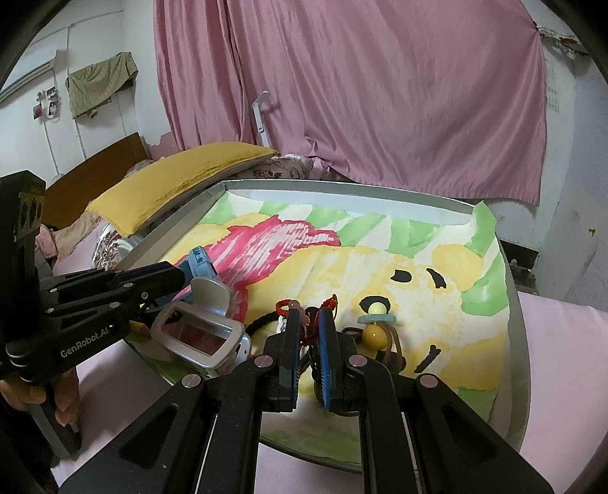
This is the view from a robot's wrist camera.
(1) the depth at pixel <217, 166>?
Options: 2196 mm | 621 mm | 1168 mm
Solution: 621 mm
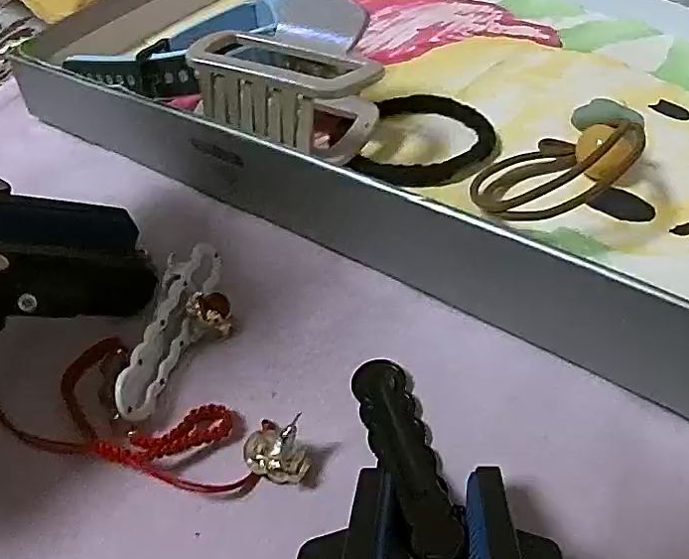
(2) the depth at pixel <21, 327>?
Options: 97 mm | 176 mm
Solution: 176 mm
